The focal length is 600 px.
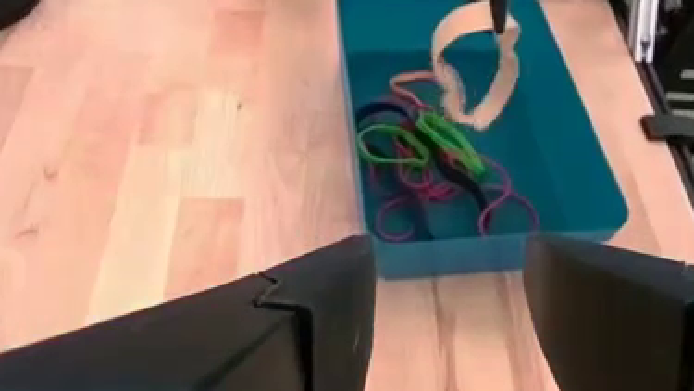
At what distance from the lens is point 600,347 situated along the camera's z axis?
8.0 cm

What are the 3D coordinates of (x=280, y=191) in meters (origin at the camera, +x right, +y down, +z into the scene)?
(-0.051, -0.004, 0.473)

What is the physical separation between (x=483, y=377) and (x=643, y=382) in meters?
0.351

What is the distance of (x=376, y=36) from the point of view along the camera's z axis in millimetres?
548

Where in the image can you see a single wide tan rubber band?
(474, 75)

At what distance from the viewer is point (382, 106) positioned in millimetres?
513

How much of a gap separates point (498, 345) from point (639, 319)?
1.192ft

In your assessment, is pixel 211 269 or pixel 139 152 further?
pixel 139 152

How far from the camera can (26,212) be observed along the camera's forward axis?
449 millimetres

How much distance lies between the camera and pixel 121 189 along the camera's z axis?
46.4 centimetres

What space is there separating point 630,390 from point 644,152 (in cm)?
50.6

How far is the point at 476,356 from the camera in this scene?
411mm

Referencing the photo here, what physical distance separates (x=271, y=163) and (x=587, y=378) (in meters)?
0.415

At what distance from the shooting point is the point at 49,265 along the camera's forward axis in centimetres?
42.8

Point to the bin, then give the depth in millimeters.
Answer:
(570, 163), 467 millimeters

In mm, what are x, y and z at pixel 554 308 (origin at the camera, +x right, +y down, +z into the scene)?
(33, 18, 94)

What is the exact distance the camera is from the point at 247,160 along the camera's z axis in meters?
0.486

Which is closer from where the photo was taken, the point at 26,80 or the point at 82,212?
the point at 82,212

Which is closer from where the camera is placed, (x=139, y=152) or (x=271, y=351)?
(x=271, y=351)
